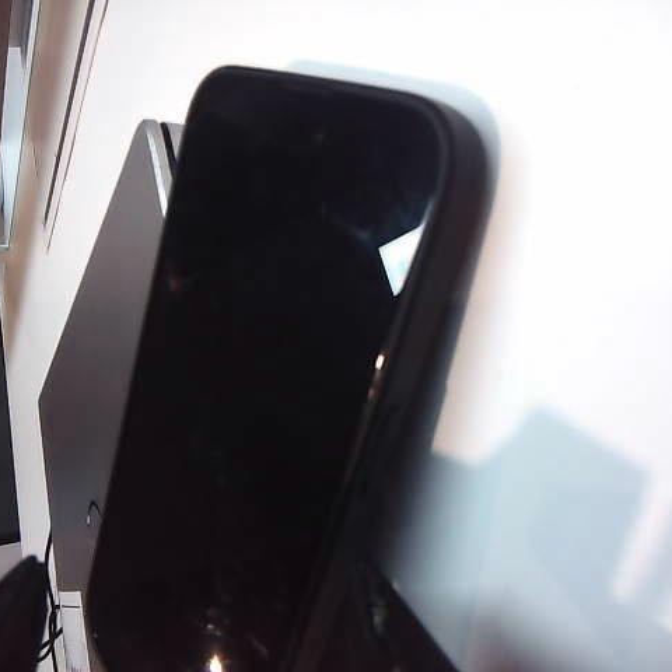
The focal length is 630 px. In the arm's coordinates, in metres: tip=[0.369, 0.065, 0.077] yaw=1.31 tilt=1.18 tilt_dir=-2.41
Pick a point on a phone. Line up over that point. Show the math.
Phone: at (269, 364)
Spot straight below the gripper: (346, 557)
Gap right in the image ≈ -0.023 m
Gap up in the image ≈ 0.031 m
Image right, in the arm's axes = (cos(yaw), sin(yaw)) = (cos(1.31), sin(1.31)) = (0.258, 0.966)
Image up, in the arm's axes = (-sin(yaw), cos(yaw)) = (-0.966, 0.258)
Move = gap right × image right + gap up × image up = -0.023 × (0.258, 0.966) + 0.031 × (-0.966, 0.258) = (-0.036, -0.014) m
Target = tip + move = (0.369, 0.065) + (-0.036, -0.014) = (0.333, 0.051) m
Length of the move = √((-0.036)² + (-0.014)²) = 0.039 m
Lined up before the move (within 0.02 m)? 0.039 ≥ 0.02, so no
